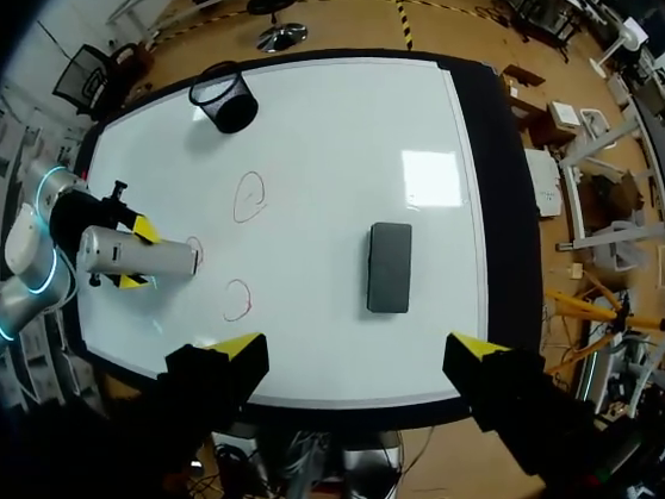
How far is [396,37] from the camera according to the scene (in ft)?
4.018

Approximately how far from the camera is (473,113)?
34.1 centimetres

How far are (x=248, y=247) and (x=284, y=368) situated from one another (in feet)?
0.596

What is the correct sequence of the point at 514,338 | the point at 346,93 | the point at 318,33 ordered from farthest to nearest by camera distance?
the point at 318,33 > the point at 346,93 > the point at 514,338

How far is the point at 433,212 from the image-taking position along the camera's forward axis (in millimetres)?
332

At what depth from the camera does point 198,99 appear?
0.286 metres

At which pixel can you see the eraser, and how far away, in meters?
(391, 266), 0.293 meters

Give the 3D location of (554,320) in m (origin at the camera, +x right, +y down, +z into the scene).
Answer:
(1.242, 0.415, 0.957)

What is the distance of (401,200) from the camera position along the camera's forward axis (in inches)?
13.26

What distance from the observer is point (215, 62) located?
1.314 meters

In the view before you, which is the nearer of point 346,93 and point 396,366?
point 396,366

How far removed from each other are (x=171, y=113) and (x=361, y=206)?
44.9cm

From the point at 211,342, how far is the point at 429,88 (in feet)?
1.823

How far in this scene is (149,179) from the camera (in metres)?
0.378

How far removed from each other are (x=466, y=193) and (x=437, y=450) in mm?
1395

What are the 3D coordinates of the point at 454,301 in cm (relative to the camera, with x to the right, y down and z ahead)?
(17.0, 7.4, 31.7)

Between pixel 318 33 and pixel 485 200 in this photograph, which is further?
pixel 318 33

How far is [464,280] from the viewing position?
0.319 metres
